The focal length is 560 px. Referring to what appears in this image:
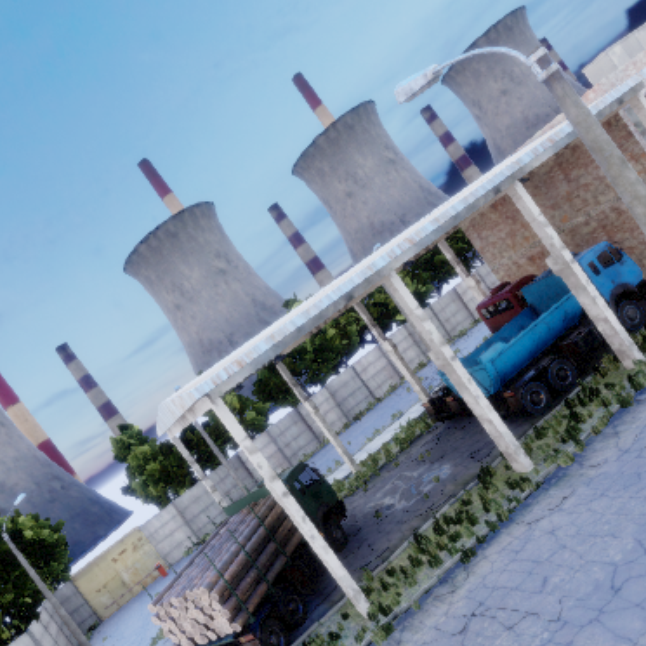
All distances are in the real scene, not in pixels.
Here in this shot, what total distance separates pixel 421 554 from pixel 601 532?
18.6 feet

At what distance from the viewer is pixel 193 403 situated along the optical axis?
1575cm

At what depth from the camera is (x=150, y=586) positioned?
35.7 meters

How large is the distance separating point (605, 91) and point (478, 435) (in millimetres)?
14650

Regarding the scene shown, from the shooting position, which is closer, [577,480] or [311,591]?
[577,480]

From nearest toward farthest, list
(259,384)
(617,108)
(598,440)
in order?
(598,440)
(617,108)
(259,384)

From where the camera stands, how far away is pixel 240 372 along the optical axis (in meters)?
15.6

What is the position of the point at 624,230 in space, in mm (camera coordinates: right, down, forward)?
(13156, -3796, 28107)

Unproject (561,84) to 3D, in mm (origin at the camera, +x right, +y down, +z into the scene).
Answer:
(3298, -3292, 9160)

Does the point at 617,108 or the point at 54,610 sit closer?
the point at 617,108

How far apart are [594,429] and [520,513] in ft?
12.7

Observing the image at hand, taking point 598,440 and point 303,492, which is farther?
point 303,492

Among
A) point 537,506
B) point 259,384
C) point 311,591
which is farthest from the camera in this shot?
point 259,384

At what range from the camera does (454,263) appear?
3605cm

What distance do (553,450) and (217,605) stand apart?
11.5 m

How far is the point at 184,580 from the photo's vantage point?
54.7 feet

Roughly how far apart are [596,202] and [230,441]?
29641 millimetres

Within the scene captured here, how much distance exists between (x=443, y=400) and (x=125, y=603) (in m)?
26.4

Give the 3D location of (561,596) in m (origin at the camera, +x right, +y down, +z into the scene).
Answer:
(4.99, 5.86, 11.93)

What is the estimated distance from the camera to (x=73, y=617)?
33.9 meters

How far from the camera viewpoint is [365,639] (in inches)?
557

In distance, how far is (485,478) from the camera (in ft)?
63.2

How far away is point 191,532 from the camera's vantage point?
3827 cm
